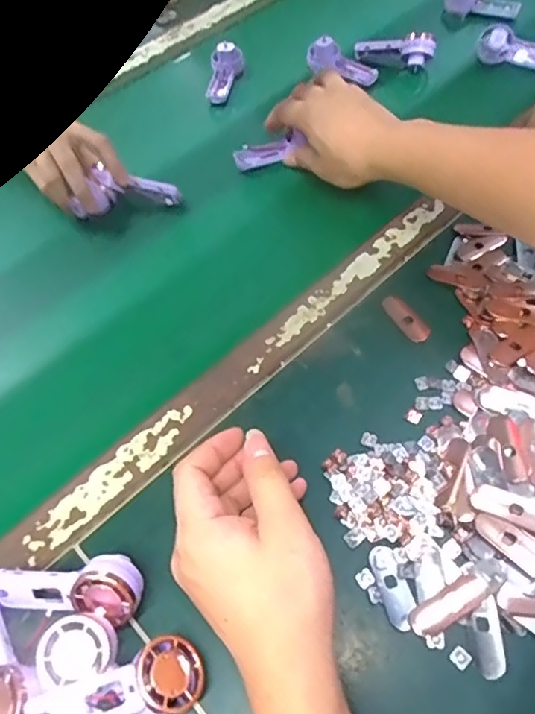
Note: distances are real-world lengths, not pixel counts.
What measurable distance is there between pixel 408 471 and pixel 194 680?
0.621 feet

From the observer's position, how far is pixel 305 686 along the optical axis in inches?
10.51

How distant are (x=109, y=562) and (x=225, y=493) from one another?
82mm

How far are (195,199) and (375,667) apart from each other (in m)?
0.459

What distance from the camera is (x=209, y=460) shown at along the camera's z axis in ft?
1.152

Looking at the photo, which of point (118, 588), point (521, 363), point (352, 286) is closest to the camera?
point (118, 588)

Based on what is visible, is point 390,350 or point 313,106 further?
point 313,106

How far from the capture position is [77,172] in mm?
523

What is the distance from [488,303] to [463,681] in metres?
0.276

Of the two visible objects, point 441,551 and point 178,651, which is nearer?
point 178,651

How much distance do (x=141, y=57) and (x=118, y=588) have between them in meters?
0.635

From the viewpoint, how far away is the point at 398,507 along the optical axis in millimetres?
379

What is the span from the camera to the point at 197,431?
424 millimetres

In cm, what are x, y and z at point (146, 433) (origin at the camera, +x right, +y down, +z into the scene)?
(-9.1, 5.8, 42.3)

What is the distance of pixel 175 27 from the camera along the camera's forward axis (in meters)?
0.729

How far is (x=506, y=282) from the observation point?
0.470 meters

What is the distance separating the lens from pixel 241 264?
0.616 meters

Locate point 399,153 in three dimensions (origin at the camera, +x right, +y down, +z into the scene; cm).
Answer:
(10.6, -16.4, 45.2)

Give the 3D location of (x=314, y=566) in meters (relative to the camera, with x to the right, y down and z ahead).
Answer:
(0.025, 0.111, 0.298)

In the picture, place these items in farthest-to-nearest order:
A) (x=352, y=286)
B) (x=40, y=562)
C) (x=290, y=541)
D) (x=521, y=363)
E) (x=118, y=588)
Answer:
1. (x=352, y=286)
2. (x=521, y=363)
3. (x=40, y=562)
4. (x=118, y=588)
5. (x=290, y=541)

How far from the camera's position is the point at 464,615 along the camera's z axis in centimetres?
34.4

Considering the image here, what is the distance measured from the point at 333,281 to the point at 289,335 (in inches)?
2.73

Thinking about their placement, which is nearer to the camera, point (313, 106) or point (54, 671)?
point (54, 671)
